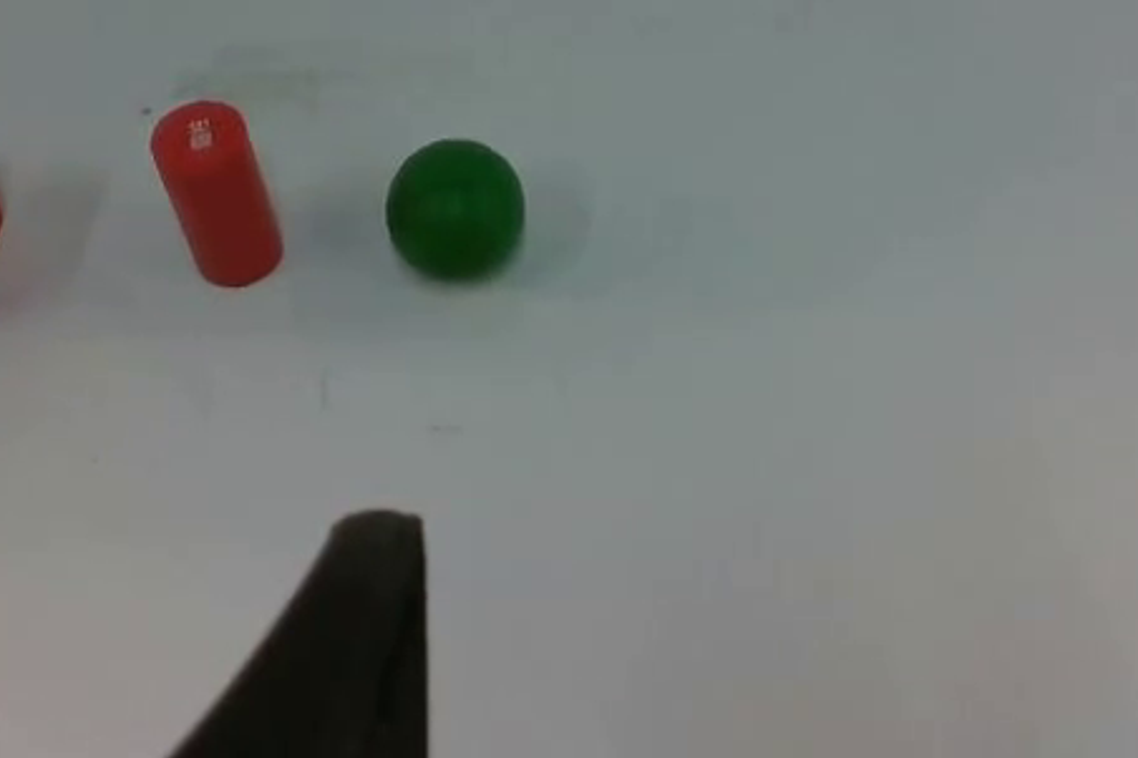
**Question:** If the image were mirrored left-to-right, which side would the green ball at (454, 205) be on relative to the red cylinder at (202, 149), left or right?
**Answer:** left

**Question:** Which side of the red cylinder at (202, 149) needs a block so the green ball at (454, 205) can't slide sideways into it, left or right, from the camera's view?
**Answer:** right

